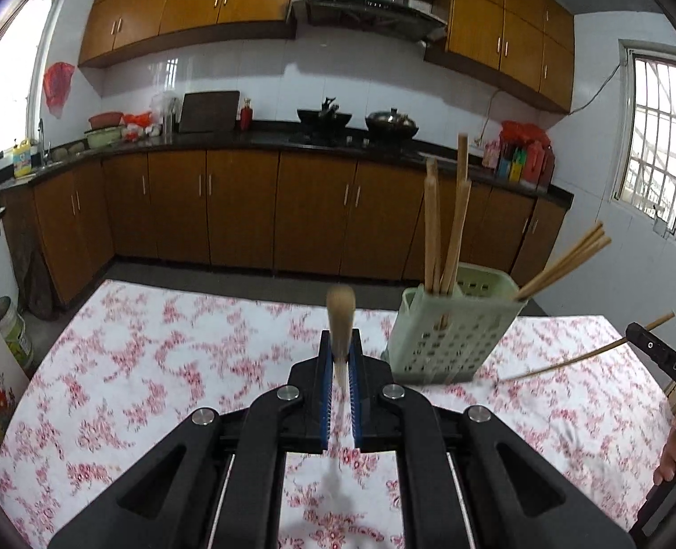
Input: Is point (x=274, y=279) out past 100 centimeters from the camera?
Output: Yes.
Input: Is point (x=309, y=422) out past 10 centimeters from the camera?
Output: No.
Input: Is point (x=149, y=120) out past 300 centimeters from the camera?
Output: No.
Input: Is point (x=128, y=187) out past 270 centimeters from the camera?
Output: No.
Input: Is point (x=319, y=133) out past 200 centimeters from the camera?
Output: No.
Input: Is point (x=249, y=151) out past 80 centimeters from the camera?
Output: Yes.
